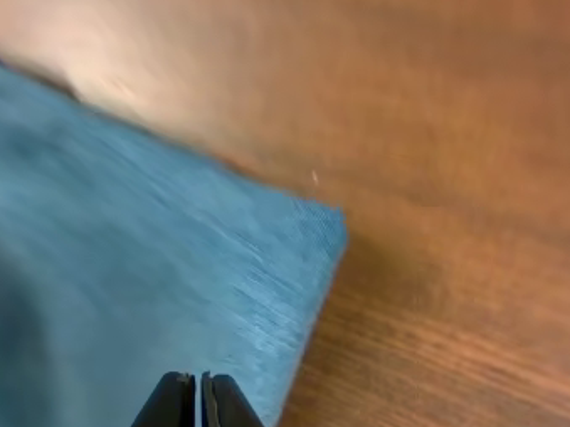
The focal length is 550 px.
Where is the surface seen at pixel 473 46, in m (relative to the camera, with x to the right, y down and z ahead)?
(0.063, -0.058, 0.198)

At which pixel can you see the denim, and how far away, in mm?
[36, 284], 210 mm

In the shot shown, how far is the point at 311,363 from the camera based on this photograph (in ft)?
0.665

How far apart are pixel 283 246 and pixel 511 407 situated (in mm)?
89

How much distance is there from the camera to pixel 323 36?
0.680ft

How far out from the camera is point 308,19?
0.685 ft

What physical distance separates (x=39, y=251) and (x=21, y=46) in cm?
9.9

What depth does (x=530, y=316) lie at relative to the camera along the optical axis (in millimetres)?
191

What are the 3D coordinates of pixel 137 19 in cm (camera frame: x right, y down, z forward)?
(-6.3, -8.3, 22.3)

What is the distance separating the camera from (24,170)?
0.699 ft

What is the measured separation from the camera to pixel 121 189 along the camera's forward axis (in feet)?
0.674

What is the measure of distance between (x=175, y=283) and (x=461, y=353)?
0.101m

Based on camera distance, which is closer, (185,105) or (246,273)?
(246,273)

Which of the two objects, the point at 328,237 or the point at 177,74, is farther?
the point at 177,74

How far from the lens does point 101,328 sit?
0.672ft

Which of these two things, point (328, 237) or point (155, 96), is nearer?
point (328, 237)

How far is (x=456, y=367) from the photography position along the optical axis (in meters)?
0.194

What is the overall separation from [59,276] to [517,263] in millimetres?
165
